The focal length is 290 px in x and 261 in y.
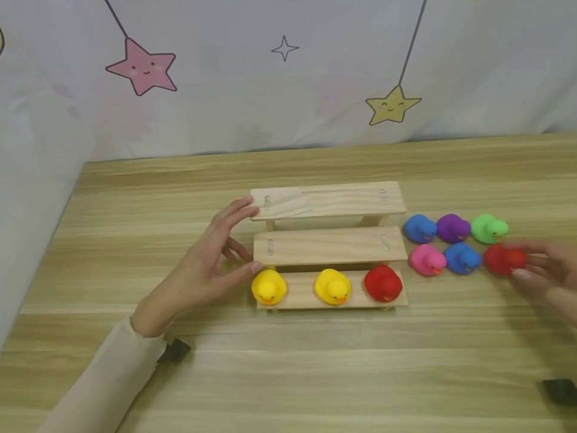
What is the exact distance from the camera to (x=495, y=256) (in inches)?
17.19

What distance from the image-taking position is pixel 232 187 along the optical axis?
0.559 m

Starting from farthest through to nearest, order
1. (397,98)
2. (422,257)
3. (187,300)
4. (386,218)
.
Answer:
(397,98) > (422,257) > (386,218) > (187,300)

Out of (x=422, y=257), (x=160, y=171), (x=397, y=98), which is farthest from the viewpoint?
(x=160, y=171)

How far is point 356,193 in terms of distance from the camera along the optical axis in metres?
0.400

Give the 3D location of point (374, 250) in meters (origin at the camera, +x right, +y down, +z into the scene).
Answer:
(0.112, 0.049, 0.401)

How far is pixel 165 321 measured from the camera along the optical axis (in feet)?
1.106

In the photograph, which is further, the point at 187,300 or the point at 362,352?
the point at 362,352

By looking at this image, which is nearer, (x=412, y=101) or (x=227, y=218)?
(x=227, y=218)

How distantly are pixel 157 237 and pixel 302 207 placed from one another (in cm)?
28.1

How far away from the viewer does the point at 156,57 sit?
1.402 ft

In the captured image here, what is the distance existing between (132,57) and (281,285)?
16.89 inches

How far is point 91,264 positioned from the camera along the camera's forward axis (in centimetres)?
47.9

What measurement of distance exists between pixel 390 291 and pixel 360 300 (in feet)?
0.144

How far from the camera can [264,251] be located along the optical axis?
40.2 cm

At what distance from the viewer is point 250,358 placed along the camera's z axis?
0.398 meters

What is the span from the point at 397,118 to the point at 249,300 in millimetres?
431

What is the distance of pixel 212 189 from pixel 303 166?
18.6 centimetres

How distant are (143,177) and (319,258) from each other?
40.9cm

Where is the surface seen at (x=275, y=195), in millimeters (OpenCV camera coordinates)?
(-18, -32, 402)

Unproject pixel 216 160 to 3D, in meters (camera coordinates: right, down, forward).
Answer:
(-0.150, -0.130, 0.606)

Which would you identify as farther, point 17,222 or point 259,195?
point 17,222

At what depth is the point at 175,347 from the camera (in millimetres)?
376
